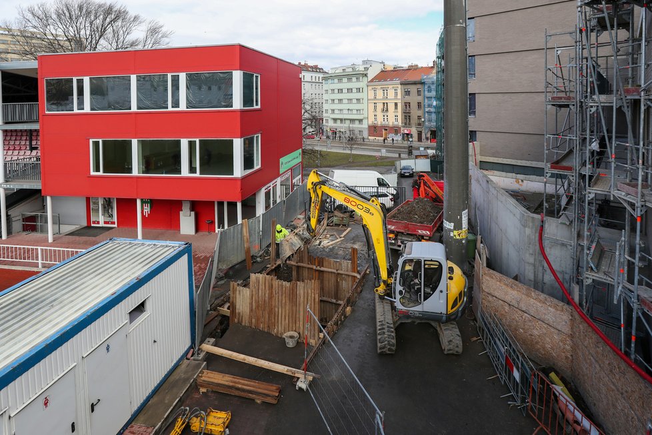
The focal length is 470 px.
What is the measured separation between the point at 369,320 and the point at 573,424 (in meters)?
6.17

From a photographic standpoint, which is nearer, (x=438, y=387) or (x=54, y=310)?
(x=54, y=310)

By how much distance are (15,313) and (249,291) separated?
605 cm

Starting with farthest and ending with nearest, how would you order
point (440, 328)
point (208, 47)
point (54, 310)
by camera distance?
point (208, 47) > point (440, 328) > point (54, 310)

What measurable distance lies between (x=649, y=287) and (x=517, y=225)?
4603 millimetres

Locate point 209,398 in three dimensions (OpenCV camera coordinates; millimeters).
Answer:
(-2534, 3943, 10258)

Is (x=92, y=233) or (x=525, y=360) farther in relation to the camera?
(x=92, y=233)

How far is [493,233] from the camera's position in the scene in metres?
19.2

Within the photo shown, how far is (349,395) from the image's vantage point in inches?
404

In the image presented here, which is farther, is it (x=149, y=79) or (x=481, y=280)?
(x=149, y=79)

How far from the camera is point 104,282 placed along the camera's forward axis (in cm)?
966

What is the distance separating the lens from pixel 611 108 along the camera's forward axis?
62.7 ft

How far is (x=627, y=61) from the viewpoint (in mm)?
17469

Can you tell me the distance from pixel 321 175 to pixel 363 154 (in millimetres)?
52322

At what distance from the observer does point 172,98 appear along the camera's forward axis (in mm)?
20828

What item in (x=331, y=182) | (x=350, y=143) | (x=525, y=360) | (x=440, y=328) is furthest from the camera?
(x=350, y=143)

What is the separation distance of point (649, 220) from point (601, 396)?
17.9 ft

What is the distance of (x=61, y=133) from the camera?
21.7m

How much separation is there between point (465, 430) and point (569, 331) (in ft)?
12.0

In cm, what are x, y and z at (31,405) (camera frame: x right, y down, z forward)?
(-421, 268, 671)

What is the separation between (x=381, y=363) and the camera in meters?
11.6

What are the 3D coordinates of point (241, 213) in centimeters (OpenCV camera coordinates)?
(-389, -17, 2156)

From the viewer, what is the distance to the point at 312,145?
7888 centimetres
